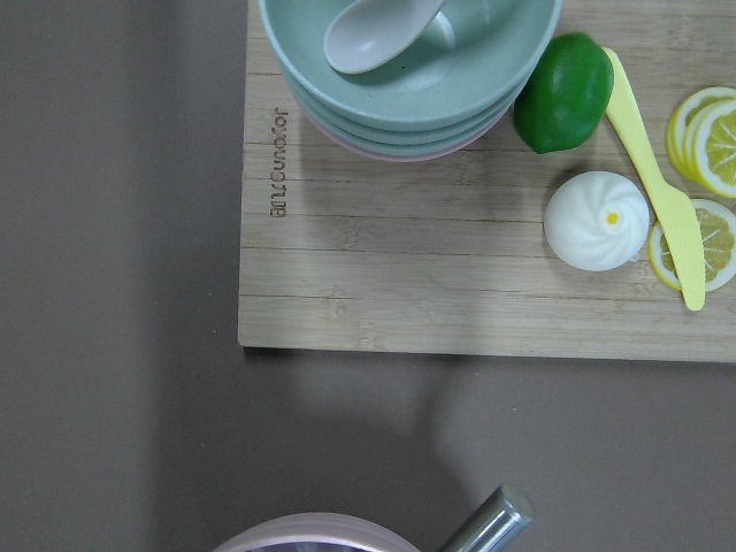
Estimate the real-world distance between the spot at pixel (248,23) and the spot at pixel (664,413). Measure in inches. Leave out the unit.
14.5
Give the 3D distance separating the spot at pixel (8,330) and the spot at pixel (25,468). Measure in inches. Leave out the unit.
3.7
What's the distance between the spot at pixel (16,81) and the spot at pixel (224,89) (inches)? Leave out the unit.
5.7
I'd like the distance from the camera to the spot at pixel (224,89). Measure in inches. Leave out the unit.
13.9
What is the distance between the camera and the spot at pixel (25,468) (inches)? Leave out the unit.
14.2
